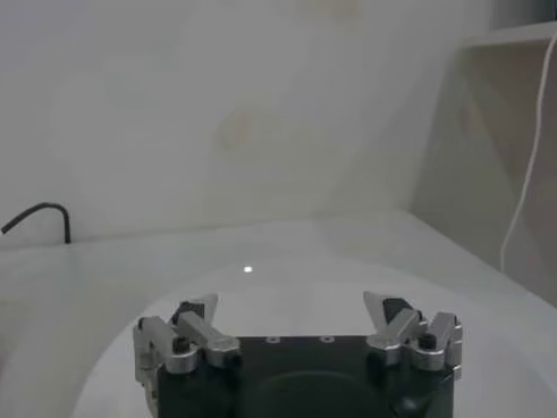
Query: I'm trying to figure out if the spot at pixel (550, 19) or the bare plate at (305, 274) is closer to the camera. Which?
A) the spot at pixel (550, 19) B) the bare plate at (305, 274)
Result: B)
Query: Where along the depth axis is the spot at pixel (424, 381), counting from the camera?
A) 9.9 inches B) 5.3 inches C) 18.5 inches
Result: B)
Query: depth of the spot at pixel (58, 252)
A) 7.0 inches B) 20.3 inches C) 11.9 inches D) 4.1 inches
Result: B)
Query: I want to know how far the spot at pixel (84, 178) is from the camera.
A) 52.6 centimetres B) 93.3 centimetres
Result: A)
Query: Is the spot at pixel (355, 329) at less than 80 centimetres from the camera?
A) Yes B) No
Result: A)
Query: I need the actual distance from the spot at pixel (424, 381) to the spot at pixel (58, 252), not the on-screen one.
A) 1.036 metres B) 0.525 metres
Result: B)
